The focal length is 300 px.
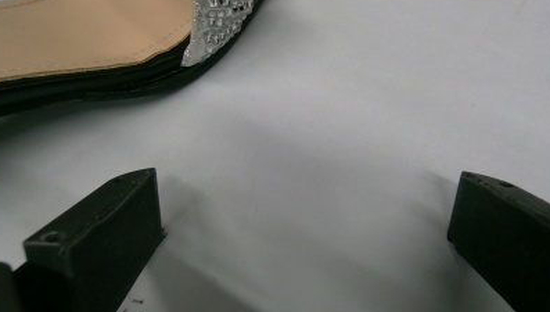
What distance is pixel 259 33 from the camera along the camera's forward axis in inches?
5.58

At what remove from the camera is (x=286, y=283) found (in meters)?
0.096

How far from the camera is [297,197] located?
0.108m

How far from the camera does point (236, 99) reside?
126 mm

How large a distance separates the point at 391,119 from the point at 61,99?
122mm

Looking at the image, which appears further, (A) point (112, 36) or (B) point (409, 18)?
(B) point (409, 18)

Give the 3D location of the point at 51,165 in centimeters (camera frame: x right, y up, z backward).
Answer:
(-8.5, -0.4, -11.3)

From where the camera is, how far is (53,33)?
0.107m

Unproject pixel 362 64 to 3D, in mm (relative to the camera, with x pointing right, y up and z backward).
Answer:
(39, 41, -134)

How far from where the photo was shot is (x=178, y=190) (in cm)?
10.9

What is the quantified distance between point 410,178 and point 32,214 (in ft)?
0.448

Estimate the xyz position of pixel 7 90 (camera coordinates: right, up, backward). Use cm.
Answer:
(-7.9, 1.9, -8.8)

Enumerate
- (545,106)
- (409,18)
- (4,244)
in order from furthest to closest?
1. (409,18)
2. (545,106)
3. (4,244)

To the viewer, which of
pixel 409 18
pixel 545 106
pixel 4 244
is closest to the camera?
pixel 4 244

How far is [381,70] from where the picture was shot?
0.435 ft

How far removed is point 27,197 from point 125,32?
0.232ft

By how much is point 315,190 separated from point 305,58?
2.43 inches

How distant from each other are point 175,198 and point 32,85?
5.6cm

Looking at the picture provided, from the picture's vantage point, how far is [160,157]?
0.115 meters

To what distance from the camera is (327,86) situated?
12.9cm

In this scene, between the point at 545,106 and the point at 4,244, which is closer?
the point at 4,244
